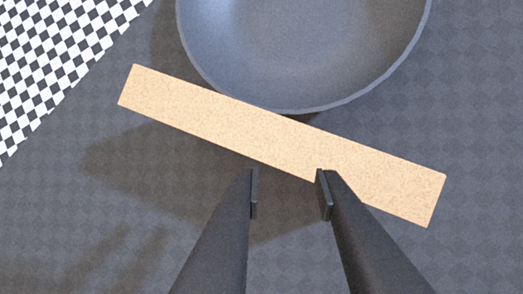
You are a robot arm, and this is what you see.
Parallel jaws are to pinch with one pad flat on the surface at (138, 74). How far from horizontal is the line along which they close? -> 90 degrees
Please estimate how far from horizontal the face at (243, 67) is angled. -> 34 degrees
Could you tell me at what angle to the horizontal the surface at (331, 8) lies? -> 0 degrees
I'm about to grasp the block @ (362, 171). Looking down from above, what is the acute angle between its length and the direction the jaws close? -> 20 degrees
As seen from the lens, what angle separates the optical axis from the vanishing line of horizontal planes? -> 80 degrees
